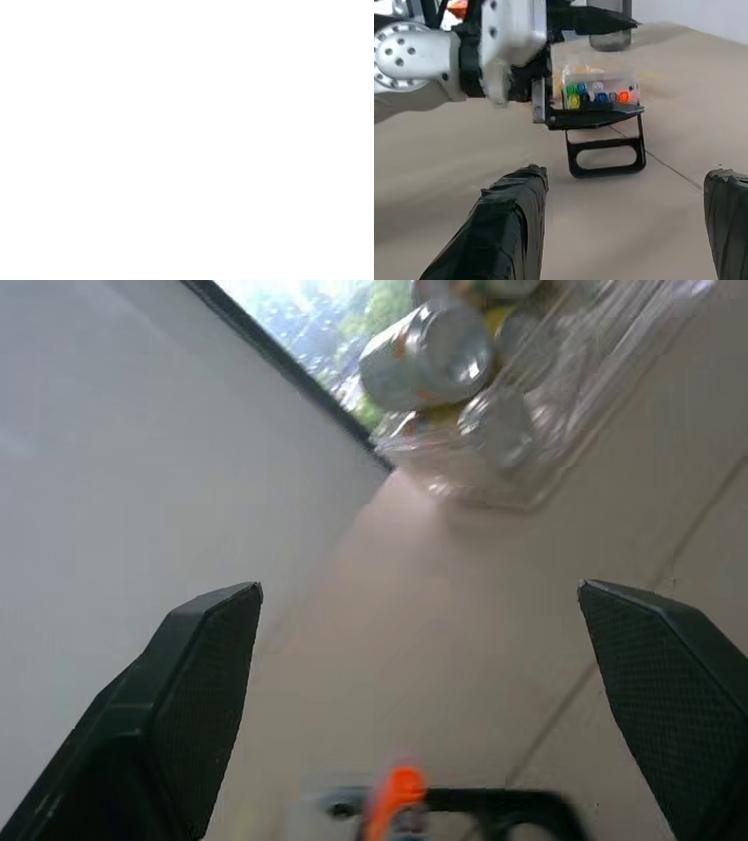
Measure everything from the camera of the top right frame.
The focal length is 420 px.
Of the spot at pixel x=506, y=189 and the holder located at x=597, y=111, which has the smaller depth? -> spot at pixel x=506, y=189
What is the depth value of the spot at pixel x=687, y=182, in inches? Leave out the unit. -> 15.0
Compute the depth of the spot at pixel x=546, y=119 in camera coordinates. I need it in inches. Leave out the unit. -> 13.0
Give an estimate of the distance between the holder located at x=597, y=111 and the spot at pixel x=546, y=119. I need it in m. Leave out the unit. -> 0.051
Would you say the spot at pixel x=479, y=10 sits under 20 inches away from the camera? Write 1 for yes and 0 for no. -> 1
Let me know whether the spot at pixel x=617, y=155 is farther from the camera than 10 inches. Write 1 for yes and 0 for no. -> 1
